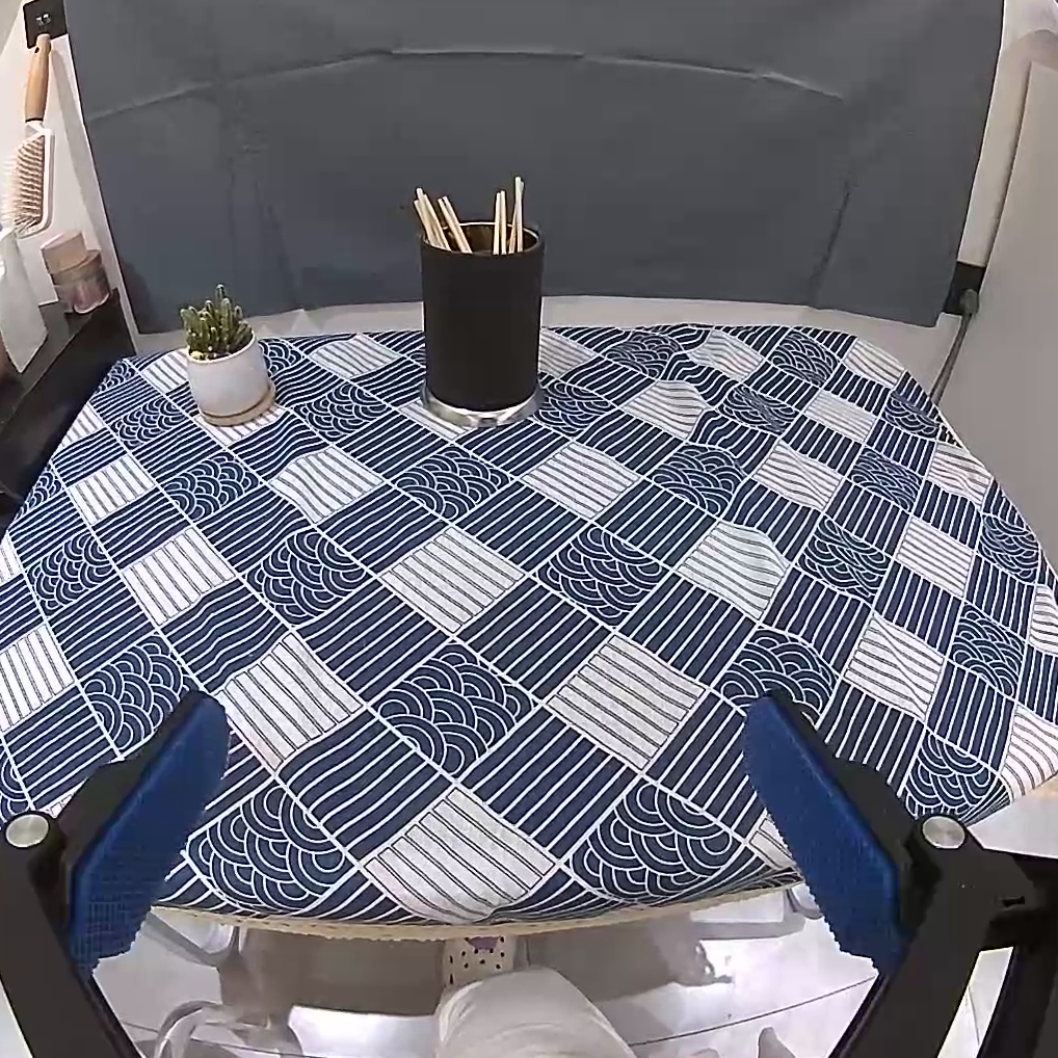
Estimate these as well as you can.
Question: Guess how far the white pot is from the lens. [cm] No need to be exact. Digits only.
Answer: 54

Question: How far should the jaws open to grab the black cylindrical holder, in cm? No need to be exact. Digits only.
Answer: 10

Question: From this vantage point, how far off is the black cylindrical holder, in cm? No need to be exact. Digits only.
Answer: 51

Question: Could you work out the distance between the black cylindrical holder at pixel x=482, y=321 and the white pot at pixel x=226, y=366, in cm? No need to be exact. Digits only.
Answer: 24

